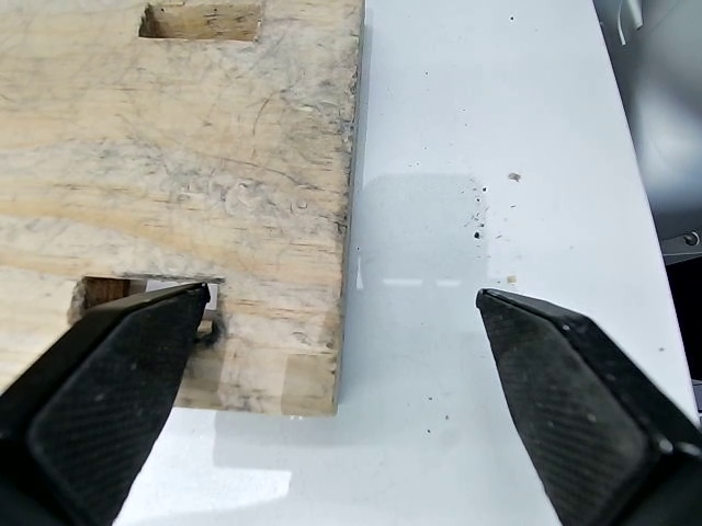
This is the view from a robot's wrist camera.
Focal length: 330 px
> please estimate depth for the point at x=292, y=232
[a] 11 cm
[b] 7 cm
[a] 11 cm
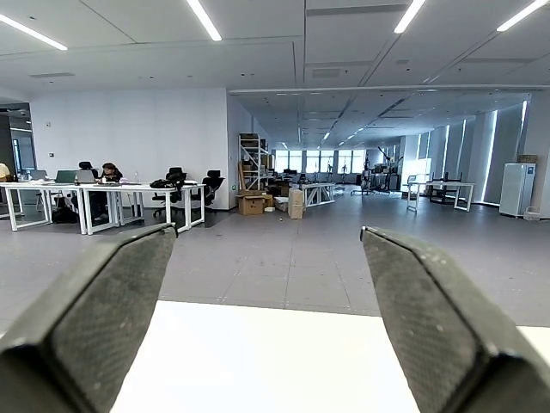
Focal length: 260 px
> please estimate depth for the point at x=227, y=371
[a] 68 cm
[b] 33 cm
[c] 16 cm
[b] 33 cm
